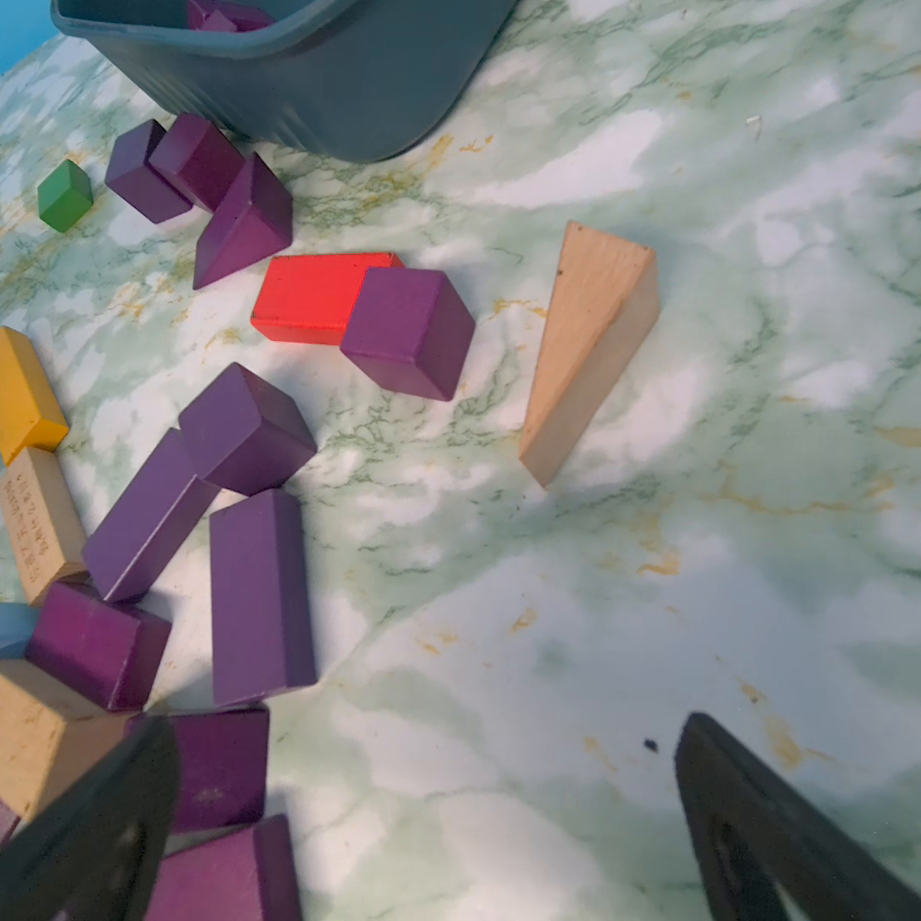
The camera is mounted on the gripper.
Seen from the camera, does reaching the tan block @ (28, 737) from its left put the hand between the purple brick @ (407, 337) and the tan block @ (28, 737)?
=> no
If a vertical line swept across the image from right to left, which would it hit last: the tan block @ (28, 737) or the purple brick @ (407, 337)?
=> the tan block
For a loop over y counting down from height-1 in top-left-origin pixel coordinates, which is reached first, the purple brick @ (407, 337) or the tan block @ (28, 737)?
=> the tan block
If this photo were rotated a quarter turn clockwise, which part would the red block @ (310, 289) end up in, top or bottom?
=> top
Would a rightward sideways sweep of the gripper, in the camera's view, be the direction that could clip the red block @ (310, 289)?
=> no
